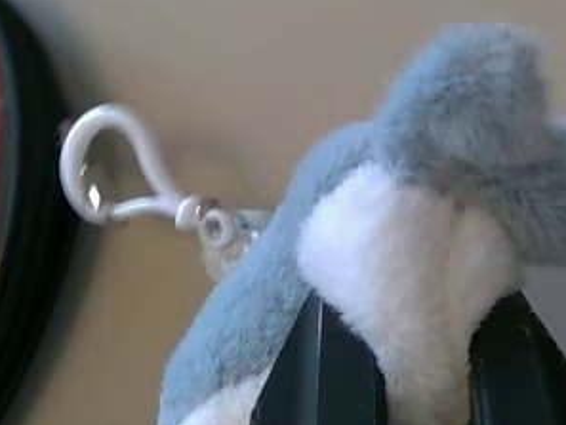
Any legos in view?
nope
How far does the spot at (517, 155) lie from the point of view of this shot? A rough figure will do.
10 centimeters
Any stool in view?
nope
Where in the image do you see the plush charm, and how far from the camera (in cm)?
(387, 294), 10 centimeters
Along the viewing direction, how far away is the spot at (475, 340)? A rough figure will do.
10 centimeters
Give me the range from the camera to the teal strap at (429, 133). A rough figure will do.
teal strap not visible
